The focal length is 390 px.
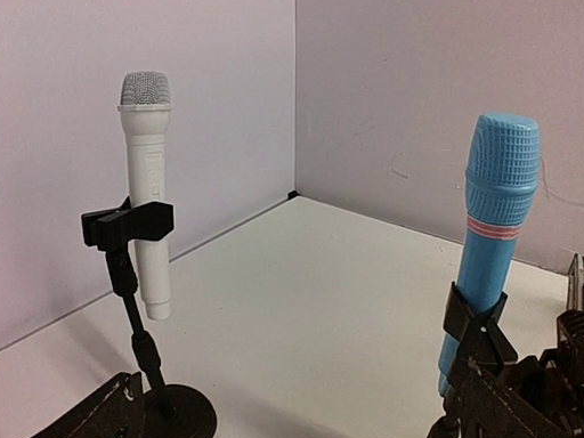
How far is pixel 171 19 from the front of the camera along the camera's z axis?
62.7 centimetres

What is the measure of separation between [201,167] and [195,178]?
0.027 metres

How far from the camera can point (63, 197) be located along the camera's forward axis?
22.27 inches

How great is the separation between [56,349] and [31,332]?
9.2 cm

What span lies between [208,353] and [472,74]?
28.13 inches

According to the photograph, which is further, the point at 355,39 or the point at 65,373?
the point at 355,39

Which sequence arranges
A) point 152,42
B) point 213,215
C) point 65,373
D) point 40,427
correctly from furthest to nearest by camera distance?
point 213,215 → point 152,42 → point 65,373 → point 40,427

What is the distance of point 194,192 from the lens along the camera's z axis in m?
0.801

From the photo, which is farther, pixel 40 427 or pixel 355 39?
pixel 355 39

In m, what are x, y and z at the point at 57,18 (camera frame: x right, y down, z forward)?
(-0.360, -0.298, 0.461)

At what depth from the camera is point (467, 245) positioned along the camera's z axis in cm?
23.1

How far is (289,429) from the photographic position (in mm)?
416

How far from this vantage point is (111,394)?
0.081 meters

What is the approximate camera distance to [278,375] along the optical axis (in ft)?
1.624

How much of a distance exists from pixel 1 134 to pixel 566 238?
41.46 inches

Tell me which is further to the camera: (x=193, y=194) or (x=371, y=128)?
(x=371, y=128)

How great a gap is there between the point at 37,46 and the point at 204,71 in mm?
347

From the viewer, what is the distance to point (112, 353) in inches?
20.44

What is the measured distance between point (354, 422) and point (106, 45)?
2.174 ft

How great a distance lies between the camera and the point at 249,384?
481 millimetres

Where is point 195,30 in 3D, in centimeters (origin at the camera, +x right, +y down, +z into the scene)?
(-19.0, -36.4, 67.8)

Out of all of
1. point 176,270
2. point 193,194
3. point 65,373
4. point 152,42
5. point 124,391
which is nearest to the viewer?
point 124,391

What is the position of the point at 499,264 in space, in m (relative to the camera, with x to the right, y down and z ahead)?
(0.129, 0.029, 0.219)
